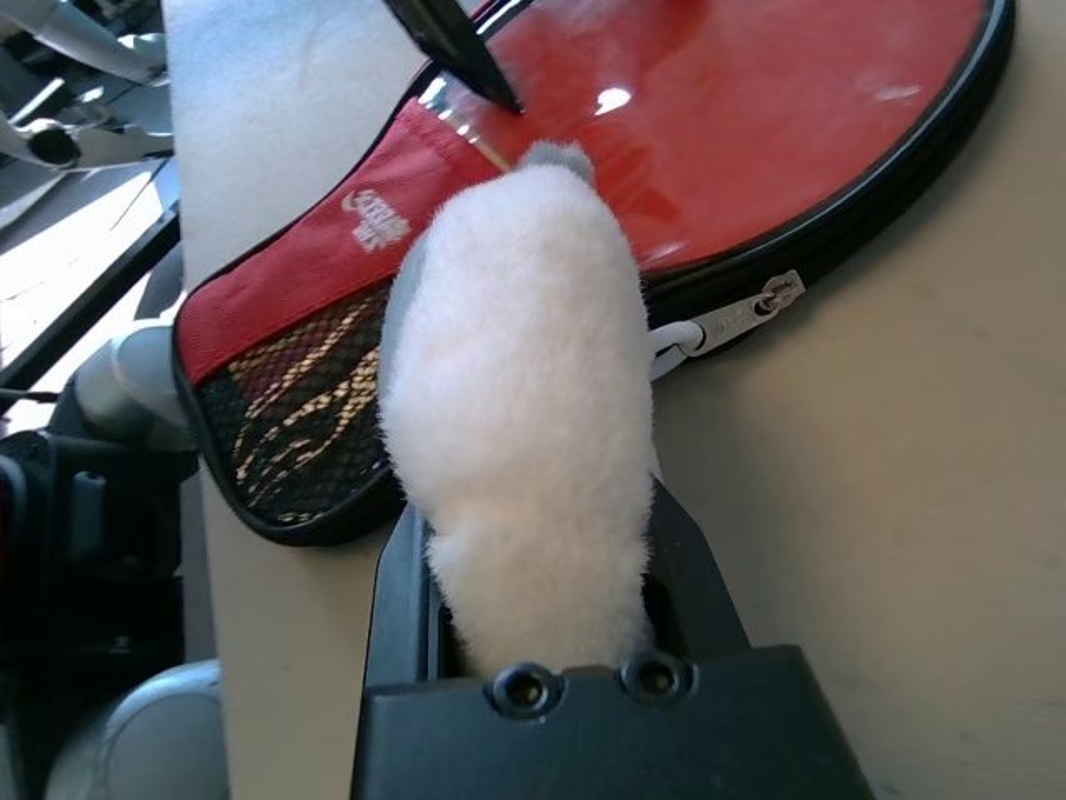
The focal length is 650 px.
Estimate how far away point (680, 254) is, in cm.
16.2
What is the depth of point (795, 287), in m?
0.162
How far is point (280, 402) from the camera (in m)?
0.183
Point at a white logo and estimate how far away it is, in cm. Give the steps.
Location: (383, 225)
Edges: (354, 237), (387, 204)
Size in pixels = √((387 − 354)² + (237 − 204)²) = 47 px
Physical size ≈ 1.4 cm
Distance = focal length × physical size ÷ size in pixels = 650 × 1.4 ÷ 47 = 19.4 cm
